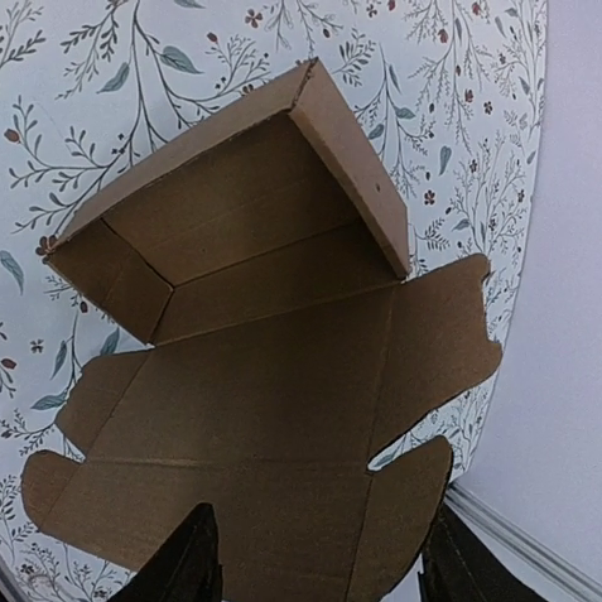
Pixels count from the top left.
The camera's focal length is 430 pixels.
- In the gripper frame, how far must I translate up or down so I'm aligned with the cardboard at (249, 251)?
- Up: 0.8 centimetres
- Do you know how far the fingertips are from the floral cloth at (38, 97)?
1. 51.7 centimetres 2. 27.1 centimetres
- 2. 27.1 centimetres
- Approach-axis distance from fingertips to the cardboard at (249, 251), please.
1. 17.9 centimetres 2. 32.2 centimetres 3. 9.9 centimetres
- 1. 17.9 centimetres
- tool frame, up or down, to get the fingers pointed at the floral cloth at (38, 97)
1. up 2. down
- 1. up
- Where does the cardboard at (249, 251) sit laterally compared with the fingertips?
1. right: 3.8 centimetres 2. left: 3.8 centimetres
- 2. left: 3.8 centimetres
